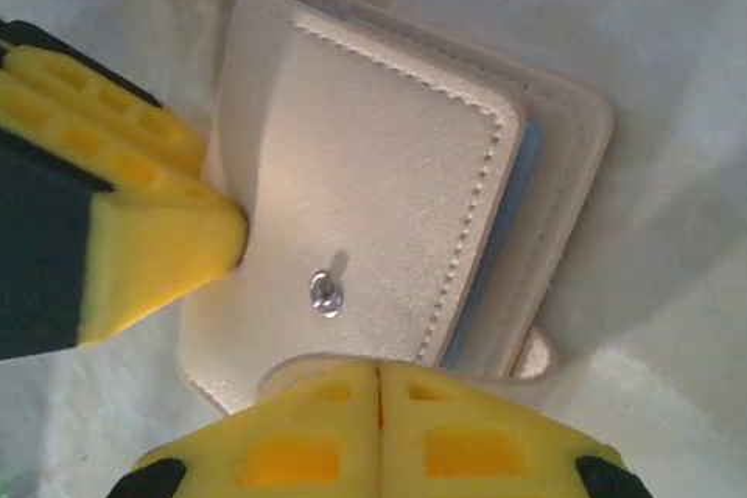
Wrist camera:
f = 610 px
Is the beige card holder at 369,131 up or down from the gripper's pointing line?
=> Up
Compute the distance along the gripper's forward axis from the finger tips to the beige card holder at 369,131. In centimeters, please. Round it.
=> 3 cm
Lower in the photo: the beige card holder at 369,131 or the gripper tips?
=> The gripper tips
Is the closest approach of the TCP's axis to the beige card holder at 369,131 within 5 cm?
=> Yes
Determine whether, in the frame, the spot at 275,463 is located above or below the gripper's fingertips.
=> Below
